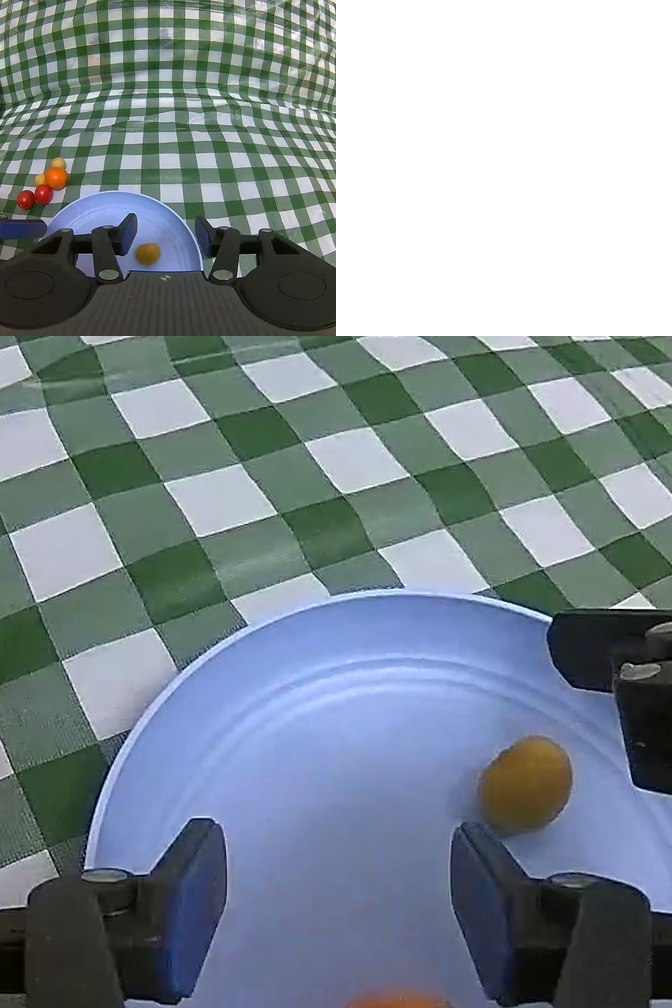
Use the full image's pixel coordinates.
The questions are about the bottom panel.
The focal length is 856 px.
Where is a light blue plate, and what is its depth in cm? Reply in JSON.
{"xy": [344, 695], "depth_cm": 27.2}
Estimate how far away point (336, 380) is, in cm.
37.2
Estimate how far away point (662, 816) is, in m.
0.26
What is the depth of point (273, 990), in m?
0.21
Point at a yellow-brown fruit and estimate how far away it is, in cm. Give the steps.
Location: (524, 783)
Edges: (495, 758), (555, 818)
Size in the image = sqrt((555 - 495)^2 + (818 - 758)^2) = 85 px
True size ≈ 2.6 cm
Depth = focal length * true size / size in the image = 856 * 2.6 / 85 = 26.2 cm
